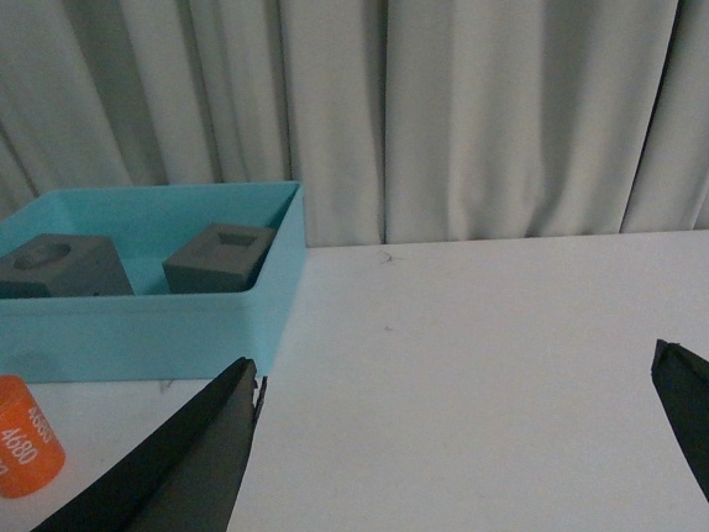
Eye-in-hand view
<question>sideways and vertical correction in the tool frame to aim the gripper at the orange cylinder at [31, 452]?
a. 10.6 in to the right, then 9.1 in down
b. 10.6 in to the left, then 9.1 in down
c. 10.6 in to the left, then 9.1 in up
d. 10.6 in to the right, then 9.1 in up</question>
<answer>b</answer>
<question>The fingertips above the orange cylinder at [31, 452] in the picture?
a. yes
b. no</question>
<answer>a</answer>
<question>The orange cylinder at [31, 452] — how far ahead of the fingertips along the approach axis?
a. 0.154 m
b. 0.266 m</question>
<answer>a</answer>
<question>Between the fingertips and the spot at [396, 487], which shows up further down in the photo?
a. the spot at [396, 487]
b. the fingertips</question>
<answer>a</answer>
